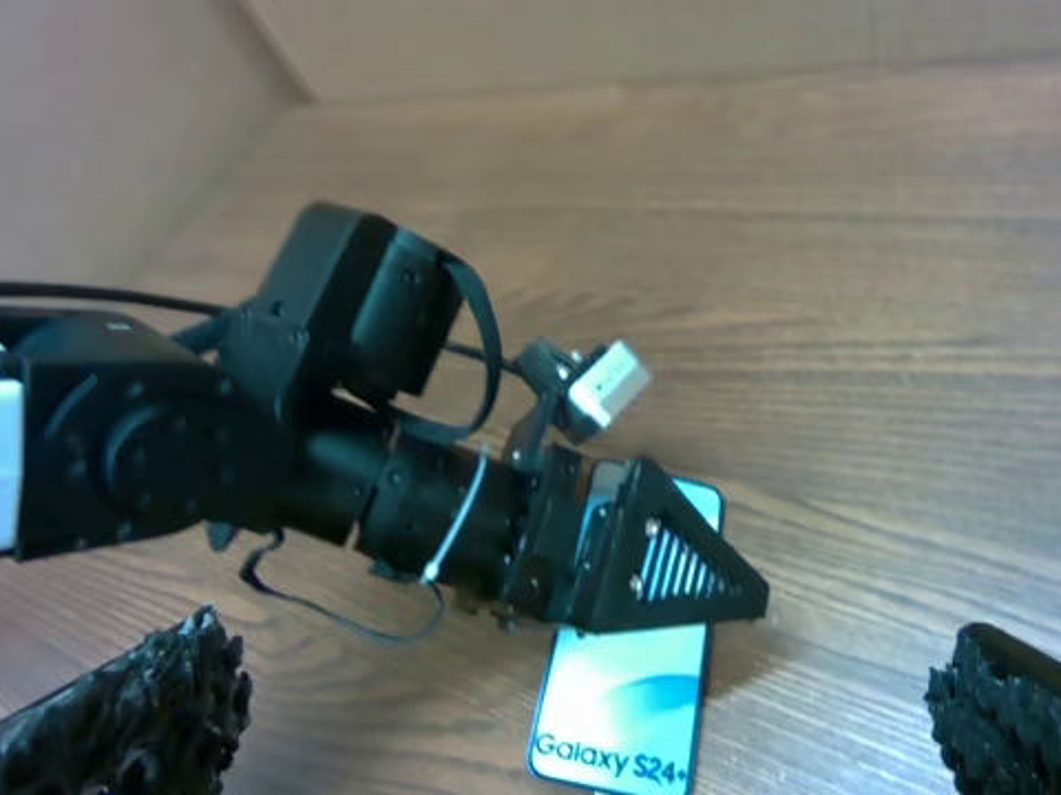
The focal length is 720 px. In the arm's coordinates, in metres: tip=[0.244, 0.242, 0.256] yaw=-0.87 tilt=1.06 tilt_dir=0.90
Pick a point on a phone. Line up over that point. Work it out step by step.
Phone: at (626, 676)
Where the gripper would land: below the image
Error right in the image ≈ -0.079 m
Error up in the image ≈ 0.058 m
Image right, in the arm's axes = (cos(yaw), sin(yaw)) = (cos(-0.87), sin(-0.87)) = (0.645, -0.764)
Image up, in the arm's axes = (-sin(yaw), cos(yaw)) = (0.764, 0.645)
Move = error right · image right + error up · image up = -0.079 · (0.645, -0.764) + 0.058 · (0.764, 0.645) = (-0.007, 0.098) m
Goal = tip + move = (0.244, 0.242) + (-0.007, 0.098) = (0.237, 0.340) m
Length of the move = √((-0.007)² + 0.098²) = 0.098 m
Lined up before moving (within 0.02 m)? 0.098 ≥ 0.02, so no
